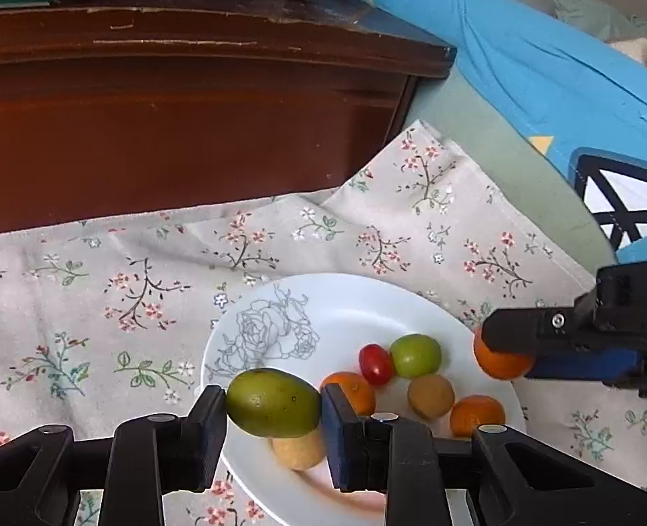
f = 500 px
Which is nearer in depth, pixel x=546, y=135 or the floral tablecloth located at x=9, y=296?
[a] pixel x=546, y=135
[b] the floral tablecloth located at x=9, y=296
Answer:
[b]
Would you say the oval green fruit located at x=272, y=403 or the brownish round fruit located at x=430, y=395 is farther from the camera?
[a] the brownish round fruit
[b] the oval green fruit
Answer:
[a]
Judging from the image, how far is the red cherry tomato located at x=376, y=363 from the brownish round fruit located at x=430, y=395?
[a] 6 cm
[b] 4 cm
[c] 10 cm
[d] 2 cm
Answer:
[b]
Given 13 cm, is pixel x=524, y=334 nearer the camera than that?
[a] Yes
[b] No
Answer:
[b]
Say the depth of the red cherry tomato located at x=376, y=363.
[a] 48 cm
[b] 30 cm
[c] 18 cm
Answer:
[b]
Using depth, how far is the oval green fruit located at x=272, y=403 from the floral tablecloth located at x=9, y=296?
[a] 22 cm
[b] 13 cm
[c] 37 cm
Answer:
[a]
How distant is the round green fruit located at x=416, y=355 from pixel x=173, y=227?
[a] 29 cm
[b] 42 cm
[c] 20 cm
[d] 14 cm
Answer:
[c]
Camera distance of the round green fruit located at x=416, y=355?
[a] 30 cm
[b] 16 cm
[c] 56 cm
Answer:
[a]
